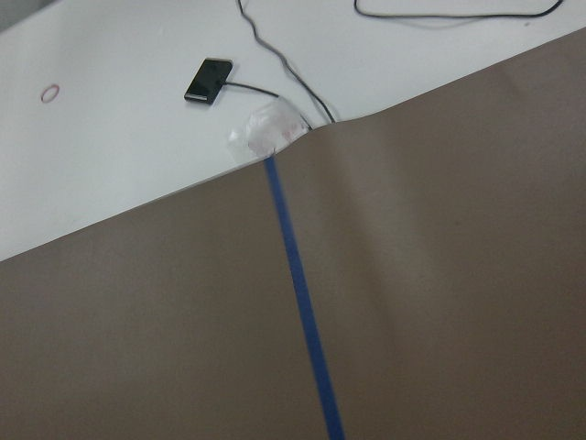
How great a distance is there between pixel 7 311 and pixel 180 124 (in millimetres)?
283

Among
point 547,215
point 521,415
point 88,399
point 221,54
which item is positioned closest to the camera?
point 521,415

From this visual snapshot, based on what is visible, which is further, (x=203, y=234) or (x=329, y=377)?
(x=203, y=234)

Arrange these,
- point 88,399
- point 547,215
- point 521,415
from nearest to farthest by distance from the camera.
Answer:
1. point 521,415
2. point 547,215
3. point 88,399

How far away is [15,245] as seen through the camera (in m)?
0.54

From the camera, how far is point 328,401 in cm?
28.3

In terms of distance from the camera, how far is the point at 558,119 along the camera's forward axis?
11.55 inches

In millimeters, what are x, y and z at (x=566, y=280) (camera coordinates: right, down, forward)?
(169, 36, 261)

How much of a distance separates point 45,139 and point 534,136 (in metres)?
0.63

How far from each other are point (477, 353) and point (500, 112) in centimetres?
17.0

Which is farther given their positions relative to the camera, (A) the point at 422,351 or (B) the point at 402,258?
(B) the point at 402,258

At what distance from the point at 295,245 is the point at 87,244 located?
20.0 centimetres

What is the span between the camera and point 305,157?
347mm

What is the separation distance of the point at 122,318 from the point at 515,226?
1.006 feet

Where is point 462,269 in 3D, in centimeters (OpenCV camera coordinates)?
(11.3, 3.2, 28.3)

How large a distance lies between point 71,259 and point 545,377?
0.38m

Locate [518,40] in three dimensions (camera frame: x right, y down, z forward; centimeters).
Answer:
(22.2, -17.8, 41.7)

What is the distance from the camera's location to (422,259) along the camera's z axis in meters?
0.29

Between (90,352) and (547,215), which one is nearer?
(547,215)

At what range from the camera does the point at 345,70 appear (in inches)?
18.97

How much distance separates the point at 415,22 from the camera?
0.47 m

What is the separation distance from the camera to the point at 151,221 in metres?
0.38

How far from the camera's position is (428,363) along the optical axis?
271 millimetres
